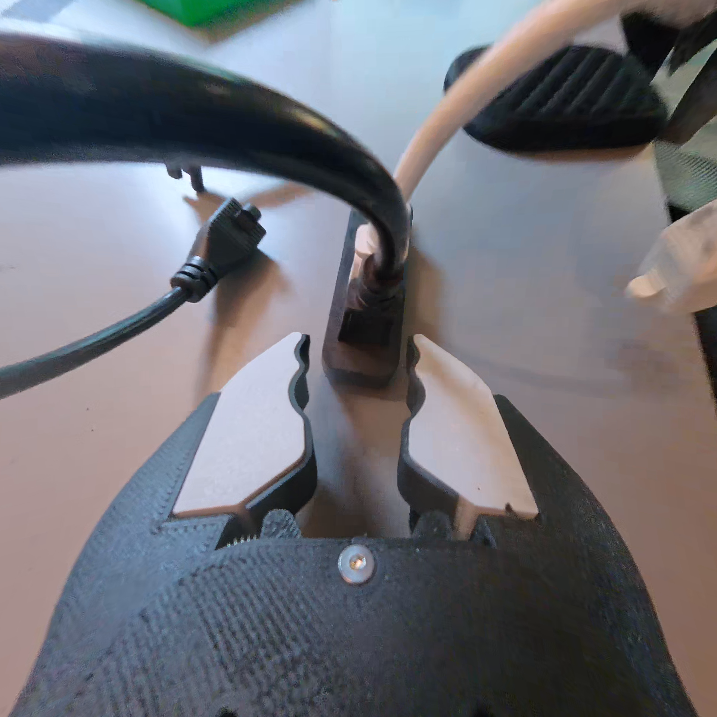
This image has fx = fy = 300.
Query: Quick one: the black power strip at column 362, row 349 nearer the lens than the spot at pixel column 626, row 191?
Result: Yes.
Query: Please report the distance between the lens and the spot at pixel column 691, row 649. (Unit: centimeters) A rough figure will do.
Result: 13 centimeters.
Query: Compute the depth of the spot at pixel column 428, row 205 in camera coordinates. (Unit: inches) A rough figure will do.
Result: 9 inches.
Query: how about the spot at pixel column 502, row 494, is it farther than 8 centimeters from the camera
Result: No.
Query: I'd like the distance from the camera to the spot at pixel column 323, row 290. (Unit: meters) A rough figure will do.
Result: 0.19 meters.
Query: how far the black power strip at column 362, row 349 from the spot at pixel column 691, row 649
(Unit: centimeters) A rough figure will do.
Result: 19 centimeters.
